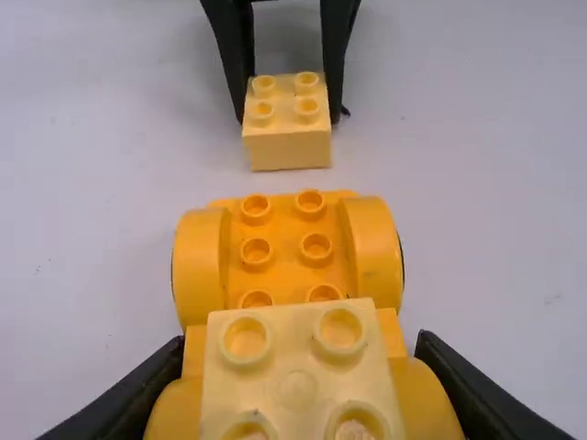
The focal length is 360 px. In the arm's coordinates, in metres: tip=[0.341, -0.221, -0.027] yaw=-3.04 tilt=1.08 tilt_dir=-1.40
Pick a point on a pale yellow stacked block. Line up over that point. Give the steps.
Pale yellow stacked block: pixel (295, 390)
Where the gripper would land: (303, 353)
Offset right in the picture ~ 0.002 m
Offset up in the picture ~ -0.015 m
Picture right, in the arm's axes = (cos(yaw), sin(yaw)) = (cos(-3.04), sin(-3.04)) = (-0.995, -0.101)
Picture up, in the arm's axes = (-sin(yaw), cos(yaw)) = (0.101, -0.995)
Move = offset right * picture right + offset up * picture up = 0.002 * (-0.995, -0.101) + (-0.015) * (0.101, -0.995) = (-0.004, 0.015) m
Goal = tip + move = (0.341, -0.221) + (-0.004, 0.015) = (0.337, -0.206) m
Distance to move = sqrt((-0.004)**2 + 0.015**2) = 0.016 m
Already lined up (within 0.02 m)? 0.016 < 0.02, so yes
